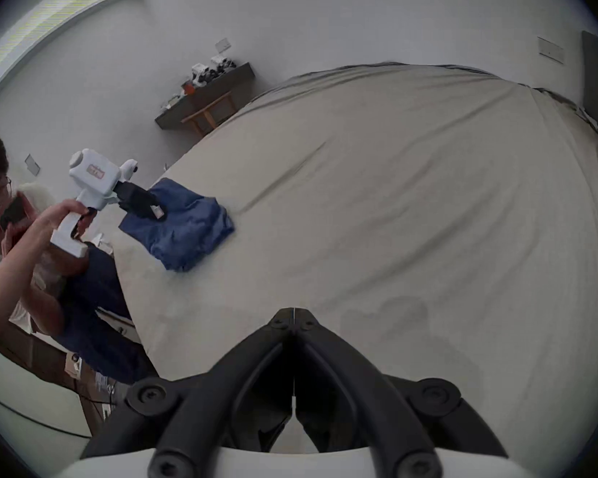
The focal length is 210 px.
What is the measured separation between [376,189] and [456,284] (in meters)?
0.19

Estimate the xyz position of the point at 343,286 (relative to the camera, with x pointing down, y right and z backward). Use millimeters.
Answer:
(58, 54, -244)

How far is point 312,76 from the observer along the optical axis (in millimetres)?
972

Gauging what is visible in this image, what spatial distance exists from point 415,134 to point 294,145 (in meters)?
0.30

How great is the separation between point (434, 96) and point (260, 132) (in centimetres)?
60.2

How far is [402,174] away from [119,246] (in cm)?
87.4

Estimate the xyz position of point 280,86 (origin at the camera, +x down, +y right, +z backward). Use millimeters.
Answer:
(-946, -109, -1042)

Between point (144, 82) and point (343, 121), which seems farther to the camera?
point (144, 82)

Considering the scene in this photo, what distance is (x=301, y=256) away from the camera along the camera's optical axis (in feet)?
0.96

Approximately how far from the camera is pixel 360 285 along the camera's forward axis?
237 mm

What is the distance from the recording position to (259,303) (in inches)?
10.67

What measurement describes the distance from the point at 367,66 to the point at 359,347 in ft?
4.32

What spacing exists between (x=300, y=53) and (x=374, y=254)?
1.43 m

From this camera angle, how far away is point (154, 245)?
0.35 meters

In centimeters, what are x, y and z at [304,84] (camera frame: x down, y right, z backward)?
(-83.1, 3.4, -90.0)

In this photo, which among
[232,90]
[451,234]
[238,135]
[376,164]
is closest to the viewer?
[451,234]

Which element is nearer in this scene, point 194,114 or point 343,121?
point 343,121

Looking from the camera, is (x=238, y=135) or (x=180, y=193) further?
(x=238, y=135)

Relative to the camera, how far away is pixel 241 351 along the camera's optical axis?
73 mm

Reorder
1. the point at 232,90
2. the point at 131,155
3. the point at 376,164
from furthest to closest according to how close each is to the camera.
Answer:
1. the point at 131,155
2. the point at 232,90
3. the point at 376,164

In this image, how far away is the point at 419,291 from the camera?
0.20 metres

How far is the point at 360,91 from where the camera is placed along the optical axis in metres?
0.61

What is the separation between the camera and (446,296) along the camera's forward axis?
18.9 cm
